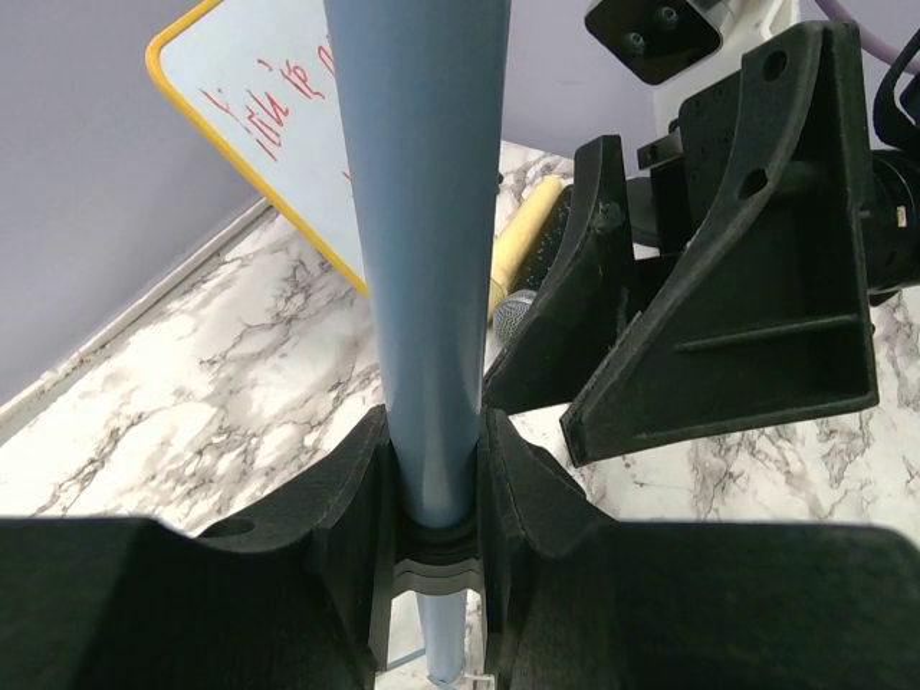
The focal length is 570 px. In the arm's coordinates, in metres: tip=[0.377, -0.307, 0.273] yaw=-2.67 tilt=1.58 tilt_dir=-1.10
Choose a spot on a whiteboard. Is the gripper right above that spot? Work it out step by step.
Whiteboard: pixel (245, 65)
Where the gripper would land: (444, 656)
Error right in the picture ≈ -0.147 m
Error up in the picture ≈ 0.326 m
Picture right, in the arm's axes = (cos(yaw), sin(yaw)) = (cos(-2.67), sin(-2.67)) = (-0.891, -0.454)
Picture up, in the arm's axes = (-sin(yaw), cos(yaw)) = (0.454, -0.891)
Move = error right × picture right + error up × picture up = -0.147 × (-0.891, -0.454) + 0.326 × (0.454, -0.891) = (0.279, -0.224) m
New position = tip + move = (0.377, -0.307) + (0.279, -0.224) = (0.656, -0.531) m
Distance to move = √(0.279² + (-0.224)²) = 0.358 m
Lined up (within 0.02 m)? 0.358 ≥ 0.02, so no
